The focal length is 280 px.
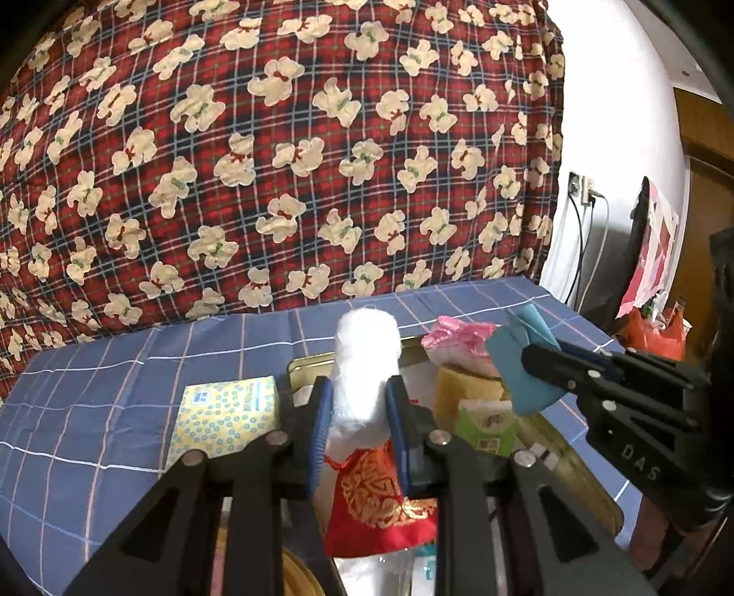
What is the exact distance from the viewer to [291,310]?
1.492 feet

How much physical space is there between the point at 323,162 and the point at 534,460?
40.9cm

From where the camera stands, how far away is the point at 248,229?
37.1 cm

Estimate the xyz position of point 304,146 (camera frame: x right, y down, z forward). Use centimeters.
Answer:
(-7.7, -23.5, 33.8)

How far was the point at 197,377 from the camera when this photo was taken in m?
0.306

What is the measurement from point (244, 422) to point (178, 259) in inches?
11.31

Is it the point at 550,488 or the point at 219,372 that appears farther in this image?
the point at 219,372

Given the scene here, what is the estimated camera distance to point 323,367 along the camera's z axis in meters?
0.284

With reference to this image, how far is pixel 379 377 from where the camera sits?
0.125 metres

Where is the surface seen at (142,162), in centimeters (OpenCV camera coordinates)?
(-29.0, -20.3, 25.0)

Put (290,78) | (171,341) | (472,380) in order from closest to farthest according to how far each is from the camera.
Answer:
(472,380)
(290,78)
(171,341)

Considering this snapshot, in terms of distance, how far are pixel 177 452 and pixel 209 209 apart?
1.021 ft

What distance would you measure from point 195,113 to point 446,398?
0.440m

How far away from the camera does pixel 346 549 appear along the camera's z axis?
105mm

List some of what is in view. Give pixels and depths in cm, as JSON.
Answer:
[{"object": "yellow sponge", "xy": [464, 388], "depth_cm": 22.0}, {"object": "rolled white towel", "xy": [365, 362], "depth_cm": 13.1}, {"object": "red embroidered pouch", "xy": [376, 504], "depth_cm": 11.9}, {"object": "gold metal tray", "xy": [569, 454], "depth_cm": 16.1}, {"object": "yellow-green tissue pack", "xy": [225, 413], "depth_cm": 19.8}, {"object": "green tissue packet", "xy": [489, 427], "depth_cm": 18.1}]

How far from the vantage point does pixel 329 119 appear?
32.9 cm

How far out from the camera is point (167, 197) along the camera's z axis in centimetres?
29.4

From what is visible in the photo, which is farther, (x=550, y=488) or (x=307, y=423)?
(x=307, y=423)
